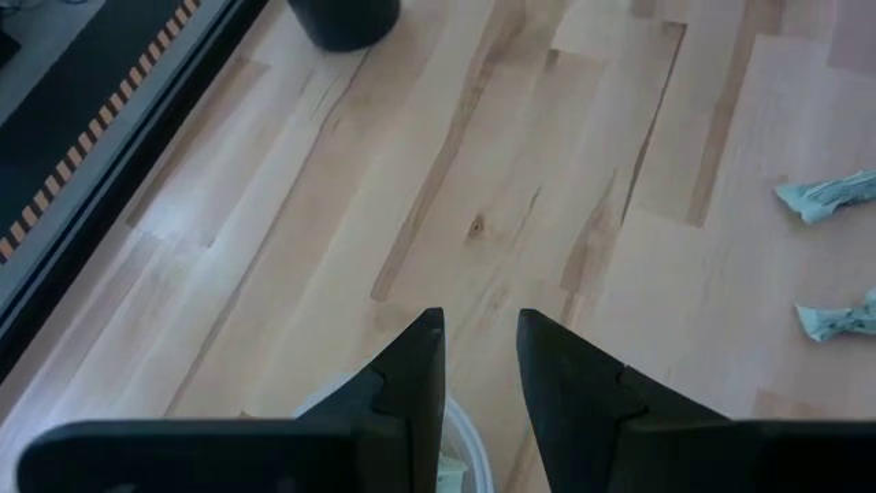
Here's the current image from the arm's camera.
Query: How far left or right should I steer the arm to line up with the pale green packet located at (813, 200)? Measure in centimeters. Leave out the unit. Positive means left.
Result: -19.6
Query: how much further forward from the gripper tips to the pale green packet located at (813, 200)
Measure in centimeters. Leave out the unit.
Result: 14.2
